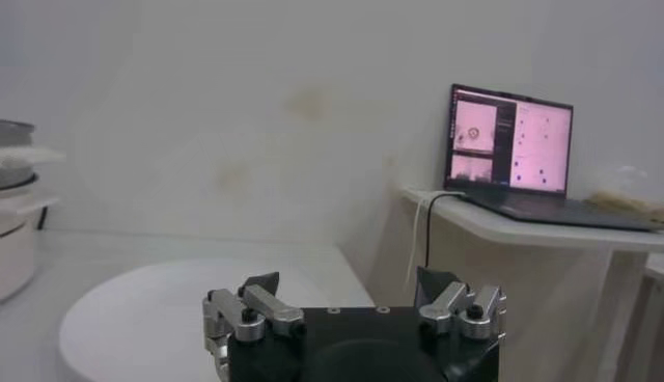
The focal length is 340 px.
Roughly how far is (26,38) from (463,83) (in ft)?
3.022

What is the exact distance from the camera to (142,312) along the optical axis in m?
0.445

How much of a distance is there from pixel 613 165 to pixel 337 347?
1.166 metres

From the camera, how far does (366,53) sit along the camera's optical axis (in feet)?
2.523

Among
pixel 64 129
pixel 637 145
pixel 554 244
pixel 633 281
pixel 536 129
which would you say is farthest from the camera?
pixel 637 145

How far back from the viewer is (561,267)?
936mm

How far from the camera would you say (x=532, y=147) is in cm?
87.3

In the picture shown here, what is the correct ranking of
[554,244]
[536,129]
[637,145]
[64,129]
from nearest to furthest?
[554,244]
[64,129]
[536,129]
[637,145]

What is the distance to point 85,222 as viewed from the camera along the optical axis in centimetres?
69.7

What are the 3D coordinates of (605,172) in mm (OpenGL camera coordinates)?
(776, 70, -968)

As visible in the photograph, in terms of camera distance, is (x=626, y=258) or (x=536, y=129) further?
(x=536, y=129)

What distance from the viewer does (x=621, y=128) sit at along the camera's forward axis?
959 mm

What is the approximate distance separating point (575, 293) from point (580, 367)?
0.218 meters

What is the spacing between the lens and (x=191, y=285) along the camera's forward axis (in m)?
0.525

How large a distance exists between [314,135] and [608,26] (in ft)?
2.770

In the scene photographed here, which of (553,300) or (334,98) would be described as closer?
(334,98)

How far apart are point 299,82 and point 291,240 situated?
0.354 meters

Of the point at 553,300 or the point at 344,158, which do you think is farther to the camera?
the point at 553,300

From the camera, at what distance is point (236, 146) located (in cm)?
73.7

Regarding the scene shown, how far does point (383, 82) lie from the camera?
78.8cm

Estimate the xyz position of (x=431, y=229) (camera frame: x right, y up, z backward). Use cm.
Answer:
(23.7, -8.0, -83.9)

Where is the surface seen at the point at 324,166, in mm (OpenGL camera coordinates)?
(-24, 71, -786)

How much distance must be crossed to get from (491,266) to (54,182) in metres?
1.011
